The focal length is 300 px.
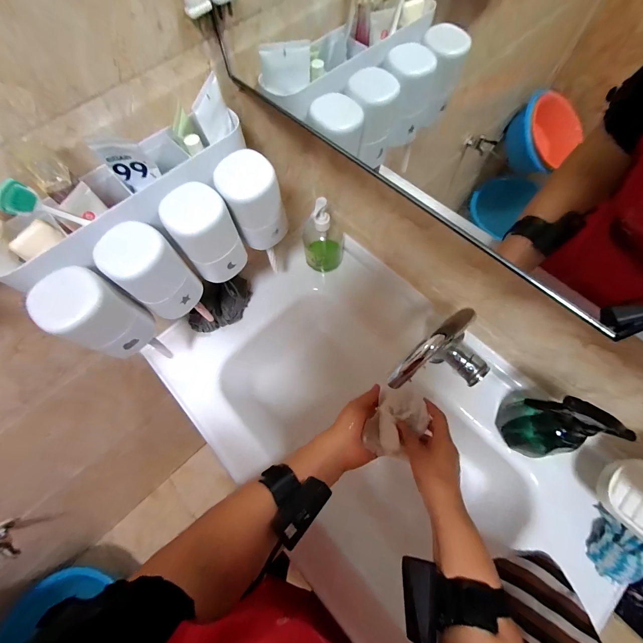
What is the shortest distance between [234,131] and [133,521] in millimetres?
1298

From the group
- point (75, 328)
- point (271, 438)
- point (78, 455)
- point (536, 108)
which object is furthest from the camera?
point (536, 108)

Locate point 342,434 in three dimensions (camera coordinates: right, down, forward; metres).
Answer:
(0.030, 0.160, 0.429)

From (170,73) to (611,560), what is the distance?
2.626 feet

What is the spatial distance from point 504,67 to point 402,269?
2.277ft

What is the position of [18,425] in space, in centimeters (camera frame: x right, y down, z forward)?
(-48.4, 16.6, 48.5)

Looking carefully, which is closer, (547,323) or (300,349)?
(547,323)

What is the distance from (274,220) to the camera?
15.51 inches

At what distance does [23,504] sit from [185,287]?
65.6 cm

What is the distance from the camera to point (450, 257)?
0.469 m

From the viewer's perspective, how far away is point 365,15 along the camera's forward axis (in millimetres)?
408

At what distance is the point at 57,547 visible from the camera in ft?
2.760

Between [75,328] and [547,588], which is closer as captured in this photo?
[75,328]

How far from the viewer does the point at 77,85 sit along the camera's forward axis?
27.7 centimetres

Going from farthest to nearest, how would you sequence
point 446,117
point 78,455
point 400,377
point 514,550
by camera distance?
1. point 446,117
2. point 78,455
3. point 514,550
4. point 400,377

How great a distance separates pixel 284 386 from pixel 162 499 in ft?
2.899

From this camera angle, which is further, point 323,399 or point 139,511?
point 139,511

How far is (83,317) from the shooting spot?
0.966 feet

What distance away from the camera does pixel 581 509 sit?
1.491 feet

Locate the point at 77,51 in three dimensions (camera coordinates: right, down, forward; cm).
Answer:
(-21.2, -23.4, 26.4)

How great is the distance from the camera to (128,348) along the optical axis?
361 mm

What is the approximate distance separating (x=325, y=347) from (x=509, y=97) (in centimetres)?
101.1

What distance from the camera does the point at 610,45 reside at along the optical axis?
0.935 metres
